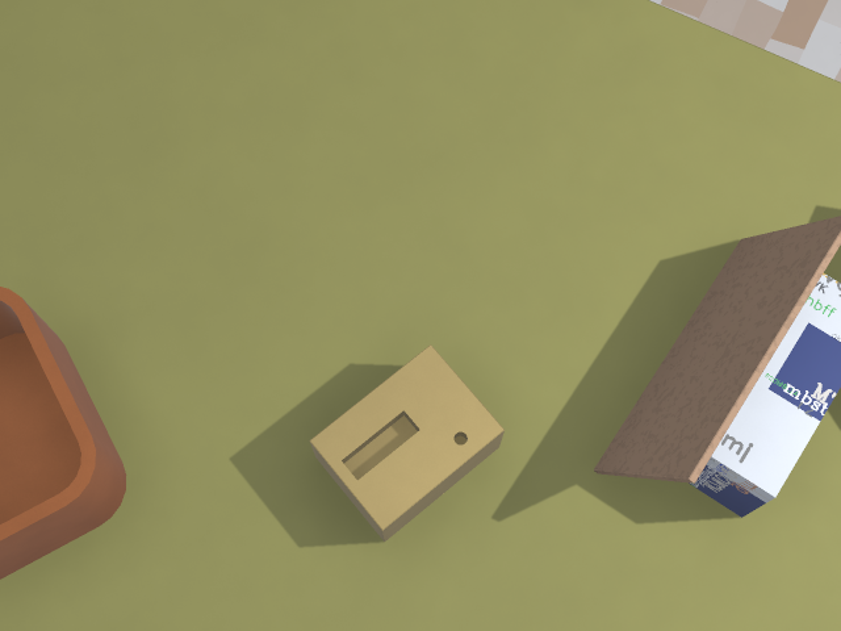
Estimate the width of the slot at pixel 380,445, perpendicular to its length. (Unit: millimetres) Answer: 14 millimetres
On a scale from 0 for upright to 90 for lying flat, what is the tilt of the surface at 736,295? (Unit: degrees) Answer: 23 degrees
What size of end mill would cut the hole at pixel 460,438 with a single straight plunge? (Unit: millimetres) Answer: 7 millimetres
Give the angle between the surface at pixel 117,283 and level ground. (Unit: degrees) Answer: 0 degrees
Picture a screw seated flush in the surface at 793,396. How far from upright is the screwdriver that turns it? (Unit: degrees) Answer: 0 degrees
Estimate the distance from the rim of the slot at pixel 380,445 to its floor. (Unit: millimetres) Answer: 12 millimetres
